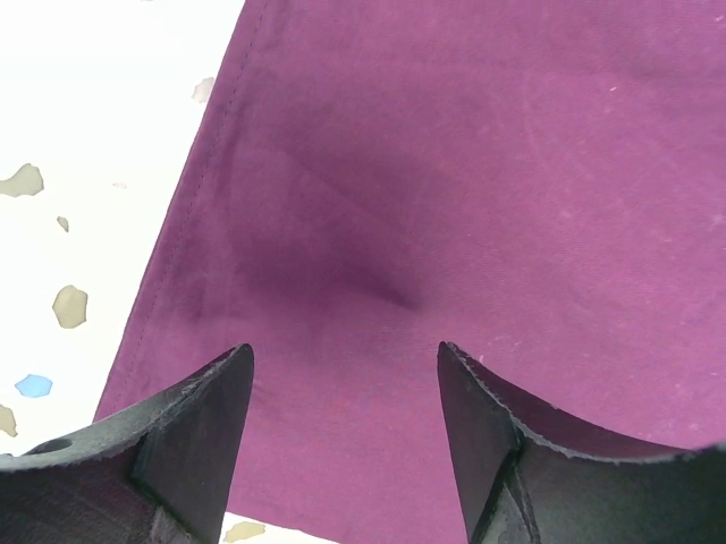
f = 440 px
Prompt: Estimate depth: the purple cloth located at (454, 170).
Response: 14.4 centimetres

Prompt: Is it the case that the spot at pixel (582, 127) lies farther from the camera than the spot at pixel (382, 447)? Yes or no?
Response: No

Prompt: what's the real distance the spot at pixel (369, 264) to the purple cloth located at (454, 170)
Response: 4.4 centimetres

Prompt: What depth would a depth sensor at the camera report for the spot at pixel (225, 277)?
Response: 15.9 centimetres

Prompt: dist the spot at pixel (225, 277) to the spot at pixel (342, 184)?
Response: 5.4 centimetres

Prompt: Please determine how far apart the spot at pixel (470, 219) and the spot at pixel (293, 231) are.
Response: 6.1 centimetres

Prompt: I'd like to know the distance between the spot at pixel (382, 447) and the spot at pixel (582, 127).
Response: 15.4 centimetres

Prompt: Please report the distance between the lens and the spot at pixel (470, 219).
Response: 15.3 centimetres

